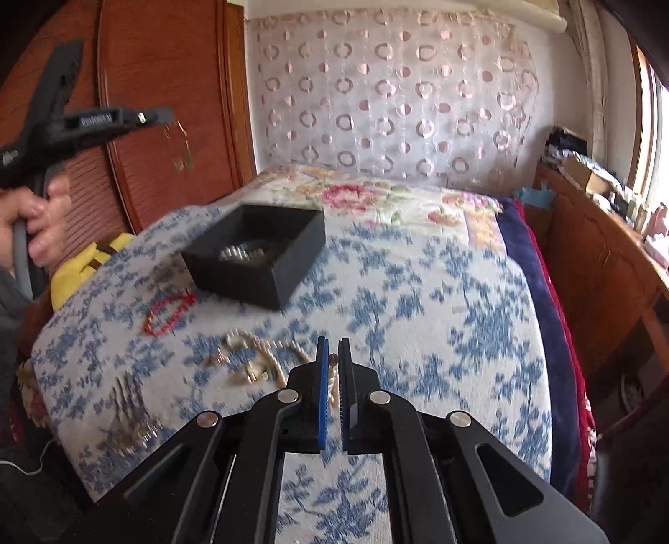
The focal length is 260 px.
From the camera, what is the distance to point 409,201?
3.740 feet

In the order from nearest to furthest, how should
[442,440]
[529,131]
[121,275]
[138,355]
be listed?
[442,440] < [138,355] < [121,275] < [529,131]

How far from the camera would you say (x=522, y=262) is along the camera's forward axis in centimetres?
76.7

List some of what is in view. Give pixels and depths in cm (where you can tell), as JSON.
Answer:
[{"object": "red bead bracelet", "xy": [169, 312]}, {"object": "black open jewelry box", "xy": [255, 257]}, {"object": "pearl necklace", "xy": [268, 356]}, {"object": "wooden wardrobe", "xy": [168, 101], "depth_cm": 73.0}, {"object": "hair comb", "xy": [126, 402]}, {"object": "blue-flowered bedspread", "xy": [460, 318], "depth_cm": 24.1}]

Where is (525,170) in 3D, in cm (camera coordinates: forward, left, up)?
(148.6, -154.1, 89.1)

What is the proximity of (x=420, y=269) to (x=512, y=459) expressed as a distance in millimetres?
273

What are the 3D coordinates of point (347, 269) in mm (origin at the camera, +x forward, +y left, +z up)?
(308, -17, 16)

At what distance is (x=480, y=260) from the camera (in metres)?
0.32

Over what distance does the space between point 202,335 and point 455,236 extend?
930 millimetres

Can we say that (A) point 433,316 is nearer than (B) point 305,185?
Yes

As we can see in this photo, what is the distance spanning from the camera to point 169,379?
194 millimetres

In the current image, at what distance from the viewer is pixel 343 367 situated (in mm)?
98

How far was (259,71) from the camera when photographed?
163.5 cm

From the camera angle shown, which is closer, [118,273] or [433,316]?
[433,316]

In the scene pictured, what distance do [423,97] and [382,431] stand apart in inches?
83.37

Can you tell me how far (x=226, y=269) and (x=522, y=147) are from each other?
2207 millimetres

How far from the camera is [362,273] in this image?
0.986 ft

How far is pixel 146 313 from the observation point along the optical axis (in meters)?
0.26
